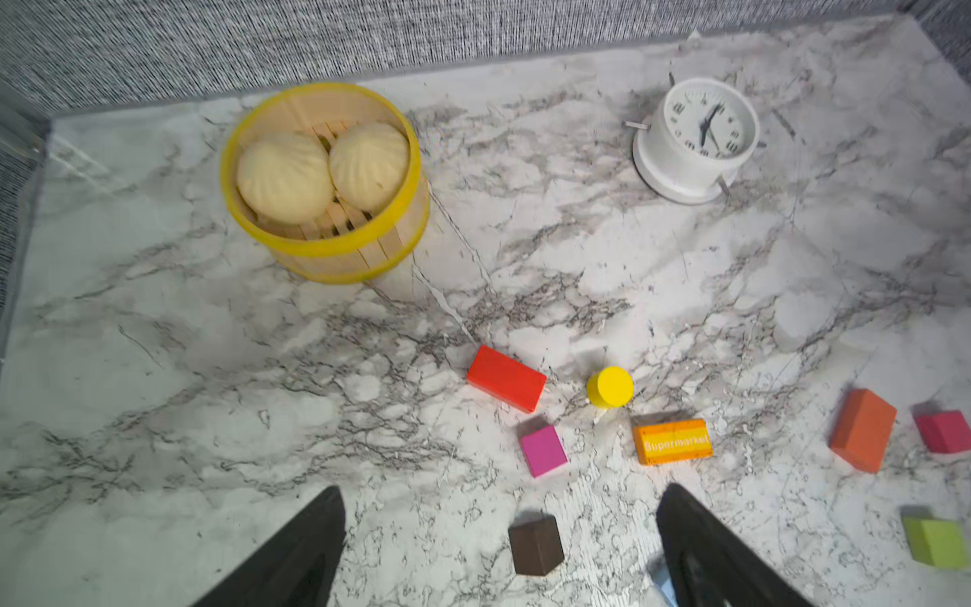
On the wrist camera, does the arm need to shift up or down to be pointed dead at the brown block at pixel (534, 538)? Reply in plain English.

Go down.

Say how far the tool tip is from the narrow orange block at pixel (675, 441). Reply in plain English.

My estimate: 242 mm.

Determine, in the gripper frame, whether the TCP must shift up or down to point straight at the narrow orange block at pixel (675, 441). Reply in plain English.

It's down in the gripper's frame.

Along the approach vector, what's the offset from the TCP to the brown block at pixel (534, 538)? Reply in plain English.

92 mm more.

